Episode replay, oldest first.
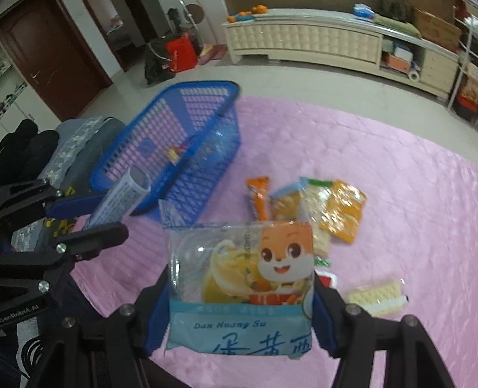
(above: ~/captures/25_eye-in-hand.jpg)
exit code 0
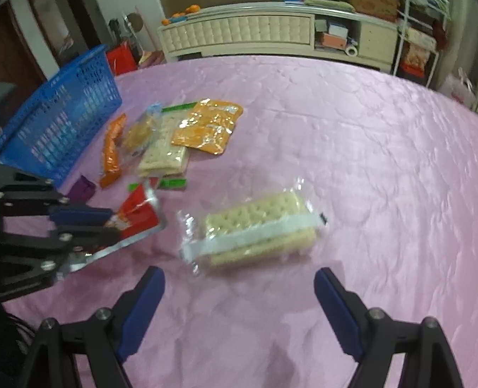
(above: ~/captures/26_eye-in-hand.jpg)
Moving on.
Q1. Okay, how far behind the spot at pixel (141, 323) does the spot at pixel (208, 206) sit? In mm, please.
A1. Around 105 mm, I think.

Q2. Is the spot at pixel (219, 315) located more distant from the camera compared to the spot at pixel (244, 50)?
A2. no

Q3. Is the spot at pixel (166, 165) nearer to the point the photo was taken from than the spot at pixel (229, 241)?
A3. no

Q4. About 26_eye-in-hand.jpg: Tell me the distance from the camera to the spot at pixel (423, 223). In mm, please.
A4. 138 mm or so.

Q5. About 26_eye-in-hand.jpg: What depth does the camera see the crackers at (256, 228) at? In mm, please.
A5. Maybe 141 mm.

